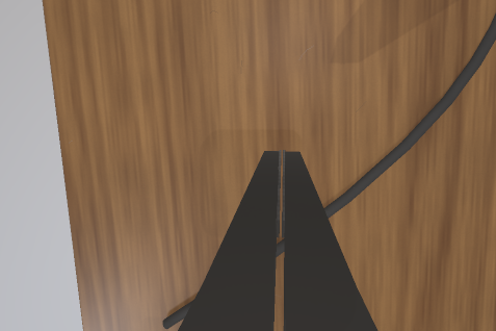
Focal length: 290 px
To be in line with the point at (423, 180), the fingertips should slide 7.7 cm right.
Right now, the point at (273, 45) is 6.3 cm from the gripper tips.
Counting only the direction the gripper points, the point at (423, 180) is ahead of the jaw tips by 2.7 cm.
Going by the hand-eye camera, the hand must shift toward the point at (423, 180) down.
